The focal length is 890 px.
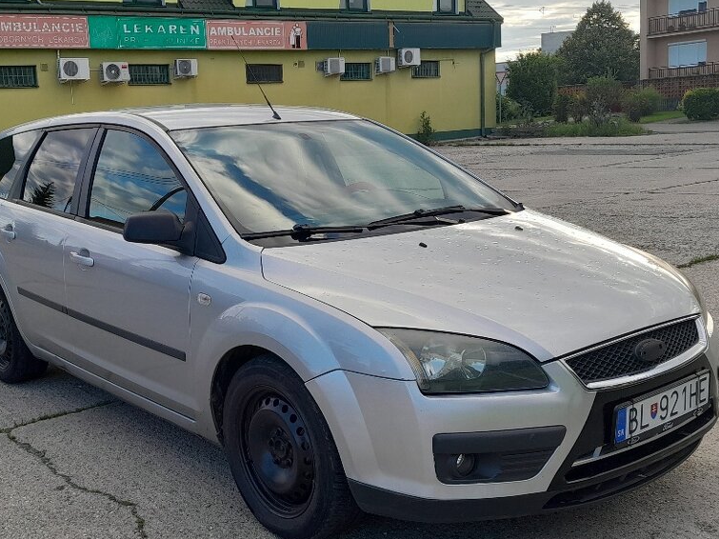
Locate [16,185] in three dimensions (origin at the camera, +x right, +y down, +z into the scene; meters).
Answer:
(-2.05, -0.50, 5.17)

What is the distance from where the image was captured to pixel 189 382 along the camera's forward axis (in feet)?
11.9

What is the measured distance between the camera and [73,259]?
4.33m

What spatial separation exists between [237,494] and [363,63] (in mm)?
26449

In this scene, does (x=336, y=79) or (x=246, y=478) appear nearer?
(x=246, y=478)

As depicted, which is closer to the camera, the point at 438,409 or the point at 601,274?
the point at 438,409

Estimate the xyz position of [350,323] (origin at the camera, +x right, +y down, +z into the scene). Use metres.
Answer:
(-0.03, 0.18, 2.96)

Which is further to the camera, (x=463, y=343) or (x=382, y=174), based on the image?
(x=382, y=174)

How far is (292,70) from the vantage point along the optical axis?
1064 inches

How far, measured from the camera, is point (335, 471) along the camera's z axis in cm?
301

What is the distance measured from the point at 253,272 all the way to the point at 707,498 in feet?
6.38

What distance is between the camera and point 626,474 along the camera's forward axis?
307 cm

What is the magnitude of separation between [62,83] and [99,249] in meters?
19.8

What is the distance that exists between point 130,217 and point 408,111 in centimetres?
2757

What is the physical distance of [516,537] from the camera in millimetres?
3317

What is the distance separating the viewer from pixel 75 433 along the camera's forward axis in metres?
4.45

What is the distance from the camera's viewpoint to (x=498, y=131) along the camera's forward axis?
3357 cm

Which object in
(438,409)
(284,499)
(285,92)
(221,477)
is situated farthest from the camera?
(285,92)

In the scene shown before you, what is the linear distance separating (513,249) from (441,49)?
28.8 metres

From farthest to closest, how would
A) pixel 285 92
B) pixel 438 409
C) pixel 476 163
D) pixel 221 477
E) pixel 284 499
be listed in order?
pixel 285 92 > pixel 476 163 > pixel 221 477 > pixel 284 499 > pixel 438 409

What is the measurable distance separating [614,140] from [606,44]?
38.2m

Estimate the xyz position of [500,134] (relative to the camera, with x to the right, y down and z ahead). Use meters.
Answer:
(5.14, -4.95, 33.29)

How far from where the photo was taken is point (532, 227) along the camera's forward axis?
4.02 m
